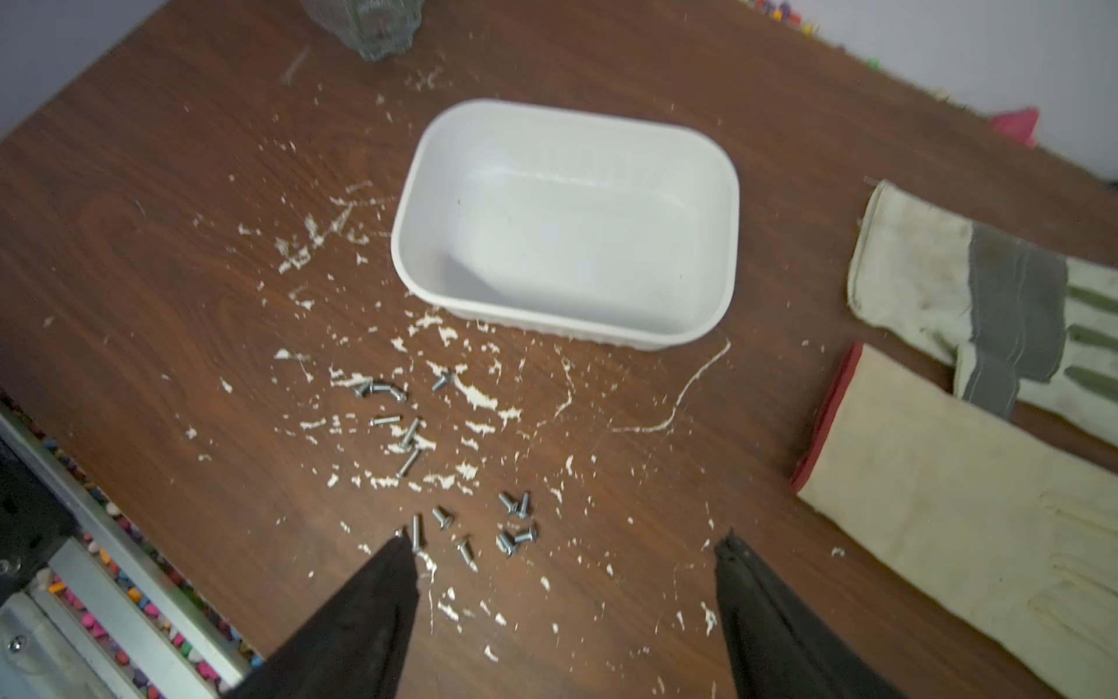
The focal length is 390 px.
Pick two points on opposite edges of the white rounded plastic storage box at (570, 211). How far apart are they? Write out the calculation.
Physical size ≈ 16.7 cm
Edge pixels: (550, 332), (587, 113)
Size in the image = √((587 − 550)² + (332 − 113)²) = 222 px
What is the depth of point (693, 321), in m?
0.305
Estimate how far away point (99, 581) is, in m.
0.281
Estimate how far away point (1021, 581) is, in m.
0.265
